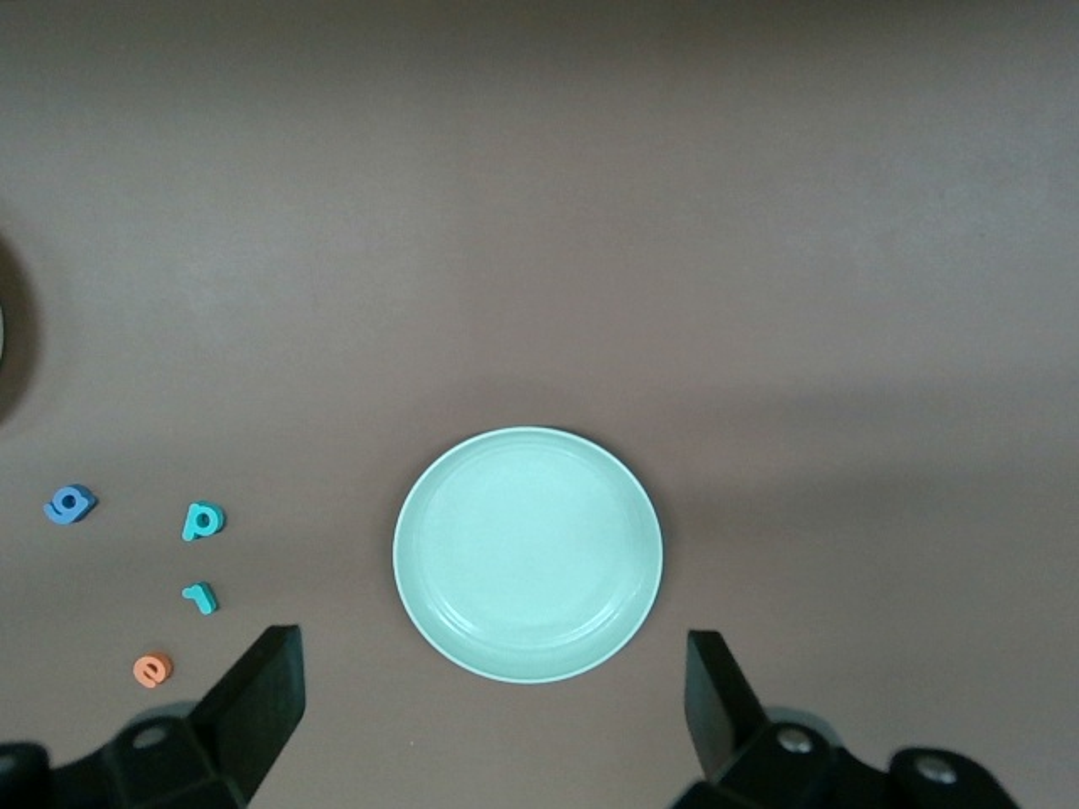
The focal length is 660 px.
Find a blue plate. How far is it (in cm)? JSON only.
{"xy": [530, 546], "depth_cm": 50.1}
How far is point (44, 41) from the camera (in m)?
0.456
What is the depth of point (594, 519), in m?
0.497
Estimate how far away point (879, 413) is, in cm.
48.6
